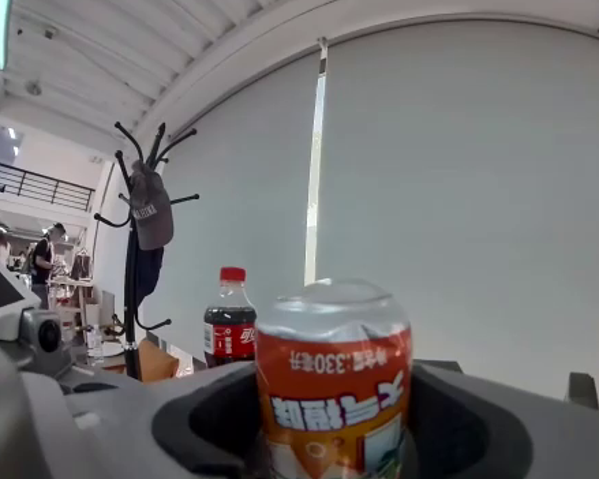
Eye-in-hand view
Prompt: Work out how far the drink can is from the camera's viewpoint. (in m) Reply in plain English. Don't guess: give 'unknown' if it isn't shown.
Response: 0.048 m from the camera.

